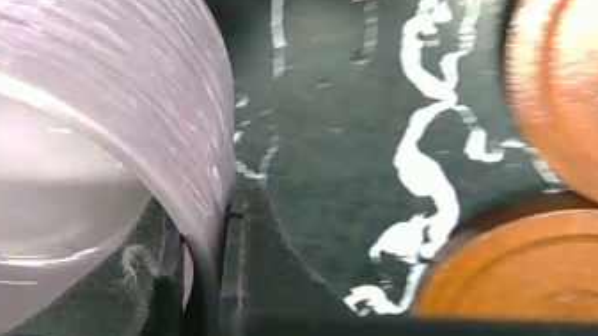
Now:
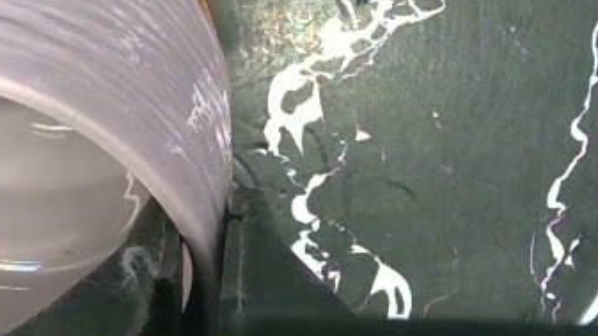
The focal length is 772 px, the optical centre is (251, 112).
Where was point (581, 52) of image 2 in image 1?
out of view
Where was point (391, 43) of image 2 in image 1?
out of view
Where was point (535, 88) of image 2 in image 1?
out of view
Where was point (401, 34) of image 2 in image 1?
out of view
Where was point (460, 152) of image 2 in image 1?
out of view
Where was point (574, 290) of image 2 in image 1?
out of view
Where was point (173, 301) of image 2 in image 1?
on the gripper
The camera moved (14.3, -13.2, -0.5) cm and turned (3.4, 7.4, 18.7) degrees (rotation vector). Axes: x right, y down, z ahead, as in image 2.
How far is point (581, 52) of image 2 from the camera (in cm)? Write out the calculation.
In image 1: out of view, so can't triangulate
Depth ≈ 22.1 cm
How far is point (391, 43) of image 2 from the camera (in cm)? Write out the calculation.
In image 1: out of view, so can't triangulate
Depth ≈ 21.3 cm
